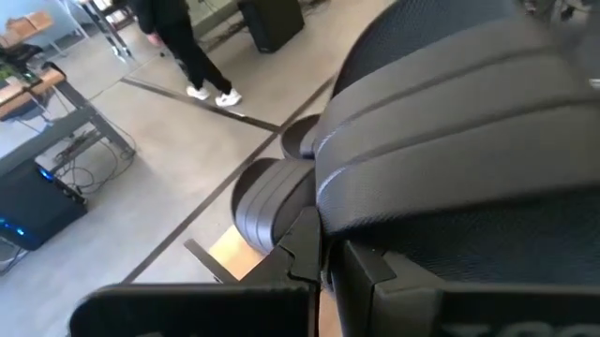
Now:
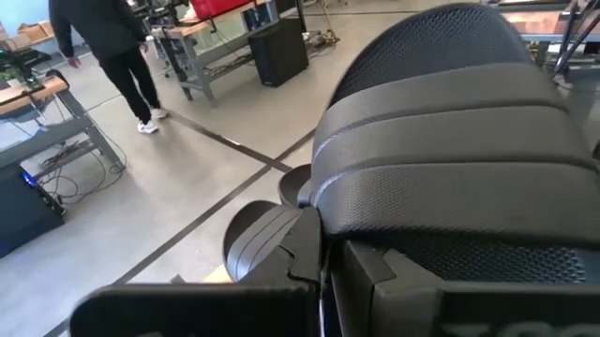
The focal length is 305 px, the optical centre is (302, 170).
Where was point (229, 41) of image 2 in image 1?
[218, 9]
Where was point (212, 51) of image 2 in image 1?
[203, 22]
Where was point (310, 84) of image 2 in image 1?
[309, 44]
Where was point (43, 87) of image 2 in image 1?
[41, 80]
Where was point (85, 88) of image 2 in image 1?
[83, 77]
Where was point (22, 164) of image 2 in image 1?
[37, 160]
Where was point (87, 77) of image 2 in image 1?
[83, 65]
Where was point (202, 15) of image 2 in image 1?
out of view
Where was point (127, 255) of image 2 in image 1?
[150, 235]
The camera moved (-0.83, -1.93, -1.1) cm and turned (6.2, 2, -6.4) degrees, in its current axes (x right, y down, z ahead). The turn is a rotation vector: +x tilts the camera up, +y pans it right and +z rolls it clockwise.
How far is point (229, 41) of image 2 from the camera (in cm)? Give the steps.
In image 1: (218, 9)
Lens distortion: small
With the camera's turn undone = (218, 9) rotated by (-6.2, -2, 6.4) degrees = (227, 39)
Disparity in x = 227 - 229 = -2 px, too small to triangulate
Depth ≈ 308.4 cm
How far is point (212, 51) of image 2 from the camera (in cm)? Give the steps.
In image 1: (203, 22)
Lens distortion: small
With the camera's turn undone = (203, 22) rotated by (-6.2, -2, 6.4) degrees = (211, 49)
Disparity in y = 49 - 51 = -2 px, too small to triangulate
Depth ≈ 300.7 cm
